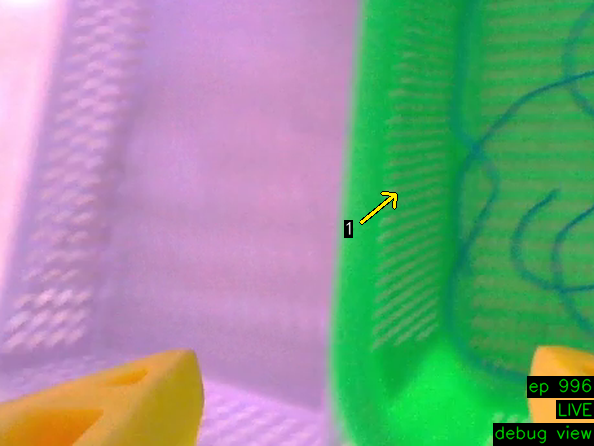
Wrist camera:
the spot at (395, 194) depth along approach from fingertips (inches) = 6
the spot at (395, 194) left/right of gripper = right
